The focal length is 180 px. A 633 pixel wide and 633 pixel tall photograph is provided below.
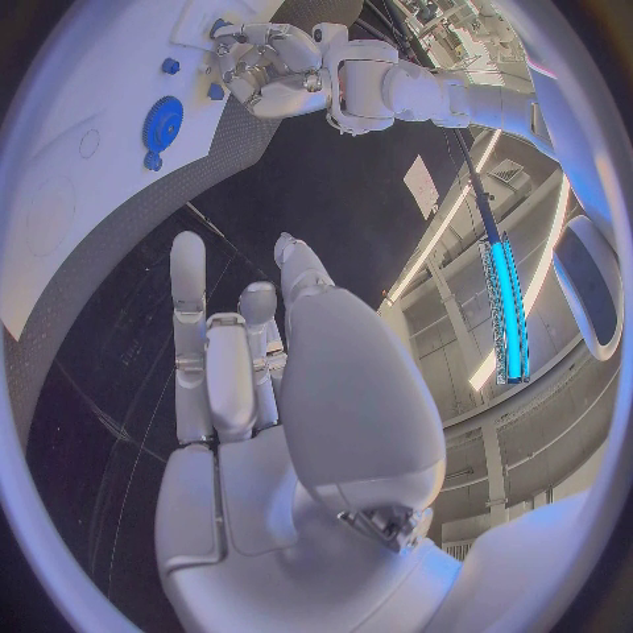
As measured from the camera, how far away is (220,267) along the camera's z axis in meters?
0.856

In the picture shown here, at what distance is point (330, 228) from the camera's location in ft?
3.224

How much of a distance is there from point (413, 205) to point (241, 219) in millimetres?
1091

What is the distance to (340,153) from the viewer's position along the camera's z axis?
2.715ft

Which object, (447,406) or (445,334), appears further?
(445,334)

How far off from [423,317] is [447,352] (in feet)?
2.093

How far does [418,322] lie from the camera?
106.34 inches

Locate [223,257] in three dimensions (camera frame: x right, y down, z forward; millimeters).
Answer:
(-476, -252, 881)

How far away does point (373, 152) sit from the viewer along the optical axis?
849 mm

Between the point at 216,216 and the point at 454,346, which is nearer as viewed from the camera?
the point at 216,216

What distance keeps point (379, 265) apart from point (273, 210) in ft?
2.374

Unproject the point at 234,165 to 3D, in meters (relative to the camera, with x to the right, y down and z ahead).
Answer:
(-0.237, -0.369, 0.443)

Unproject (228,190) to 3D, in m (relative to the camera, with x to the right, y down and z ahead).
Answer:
(-0.431, -0.525, 0.787)

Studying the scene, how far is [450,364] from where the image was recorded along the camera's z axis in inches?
84.01

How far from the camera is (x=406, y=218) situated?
103.5cm

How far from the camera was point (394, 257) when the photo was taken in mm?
1129

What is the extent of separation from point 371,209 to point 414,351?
7.456 feet

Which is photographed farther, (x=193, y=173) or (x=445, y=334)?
(x=445, y=334)

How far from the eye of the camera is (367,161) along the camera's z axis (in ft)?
2.836

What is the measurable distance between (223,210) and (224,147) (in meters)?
0.578

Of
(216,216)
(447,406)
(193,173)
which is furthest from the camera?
(447,406)

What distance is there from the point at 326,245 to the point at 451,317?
6.544 ft

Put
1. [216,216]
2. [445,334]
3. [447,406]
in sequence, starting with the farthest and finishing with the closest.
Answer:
[445,334], [447,406], [216,216]
